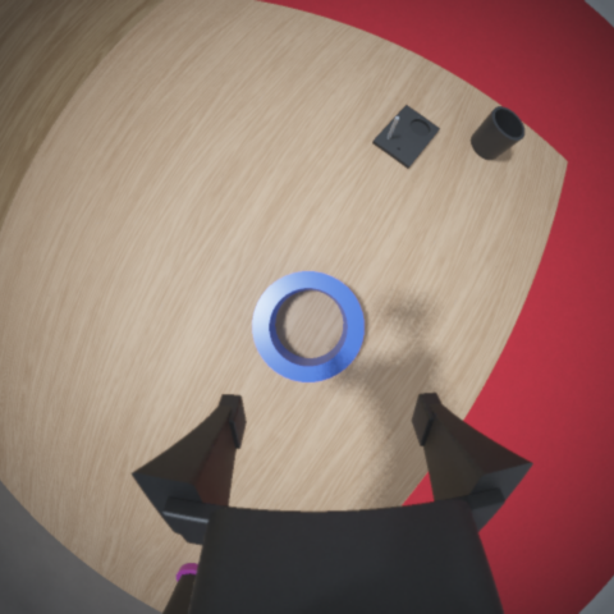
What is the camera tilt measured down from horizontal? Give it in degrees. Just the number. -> 88
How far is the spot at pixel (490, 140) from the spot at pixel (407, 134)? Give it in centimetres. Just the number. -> 10.7
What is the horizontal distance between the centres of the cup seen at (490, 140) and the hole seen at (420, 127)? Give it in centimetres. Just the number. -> 10.1
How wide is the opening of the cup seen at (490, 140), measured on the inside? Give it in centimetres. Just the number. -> 4.2
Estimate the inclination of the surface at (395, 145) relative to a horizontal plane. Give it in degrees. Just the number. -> 2
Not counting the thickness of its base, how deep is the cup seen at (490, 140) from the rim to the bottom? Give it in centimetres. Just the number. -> 6.0
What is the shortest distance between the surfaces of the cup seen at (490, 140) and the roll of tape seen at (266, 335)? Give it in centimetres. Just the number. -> 26.4
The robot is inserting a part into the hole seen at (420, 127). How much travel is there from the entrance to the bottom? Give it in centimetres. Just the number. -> 0.6
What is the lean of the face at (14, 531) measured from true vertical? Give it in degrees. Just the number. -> 0
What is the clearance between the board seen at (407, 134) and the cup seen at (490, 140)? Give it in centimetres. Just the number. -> 4.8
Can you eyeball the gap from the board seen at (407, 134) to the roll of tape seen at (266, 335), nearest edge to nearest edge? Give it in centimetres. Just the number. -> 17.0
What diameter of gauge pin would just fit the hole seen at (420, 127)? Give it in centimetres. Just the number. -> 2.8
